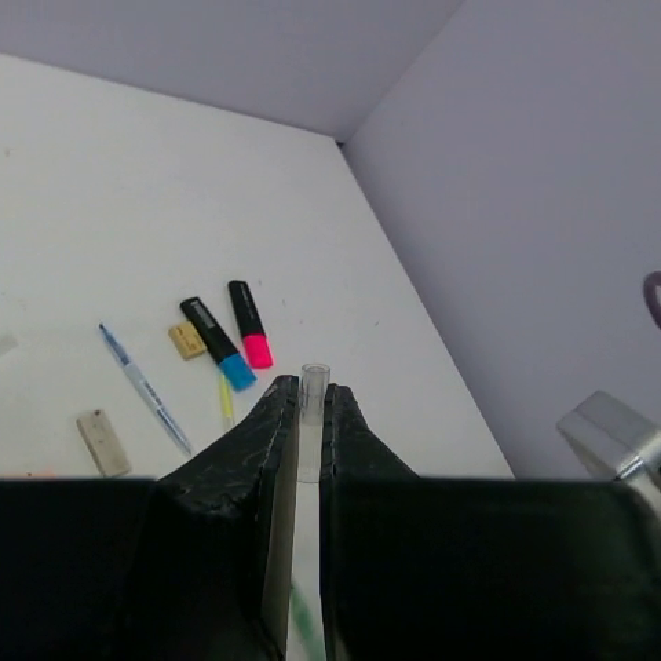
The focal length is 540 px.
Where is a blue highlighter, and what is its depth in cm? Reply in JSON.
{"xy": [219, 344], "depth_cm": 52.5}
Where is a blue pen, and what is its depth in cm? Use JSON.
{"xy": [128, 365], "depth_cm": 46.7}
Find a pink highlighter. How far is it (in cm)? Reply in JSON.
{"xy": [249, 327], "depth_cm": 56.4}
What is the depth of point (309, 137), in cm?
87.6
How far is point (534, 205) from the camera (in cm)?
72.8
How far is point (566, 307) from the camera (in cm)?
71.0
